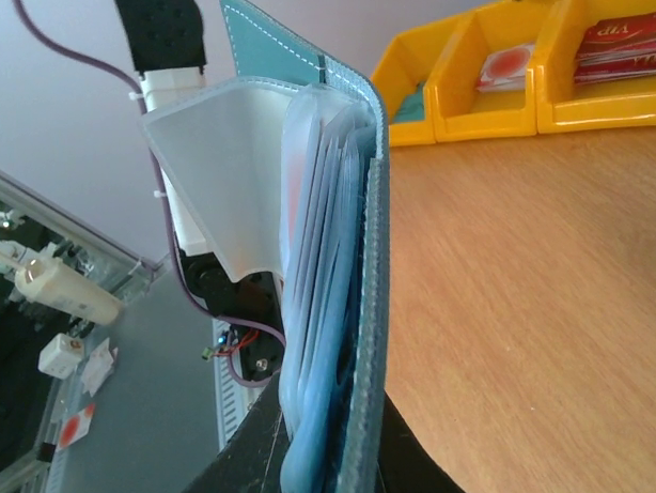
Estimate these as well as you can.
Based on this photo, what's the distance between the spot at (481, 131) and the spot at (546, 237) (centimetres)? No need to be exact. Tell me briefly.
A string stretched from the spot at (481, 131) to the spot at (546, 237) would measure 15 cm.

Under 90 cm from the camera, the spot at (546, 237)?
yes

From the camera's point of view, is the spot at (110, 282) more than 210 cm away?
no

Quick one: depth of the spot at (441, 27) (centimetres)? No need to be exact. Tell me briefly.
The spot at (441, 27) lies at roughly 58 cm from the camera.

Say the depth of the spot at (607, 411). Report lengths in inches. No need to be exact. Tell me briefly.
Measured from the camera, the spot at (607, 411) is 12 in away.

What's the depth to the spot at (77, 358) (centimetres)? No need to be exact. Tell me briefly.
Measured from the camera, the spot at (77, 358) is 81 cm away.

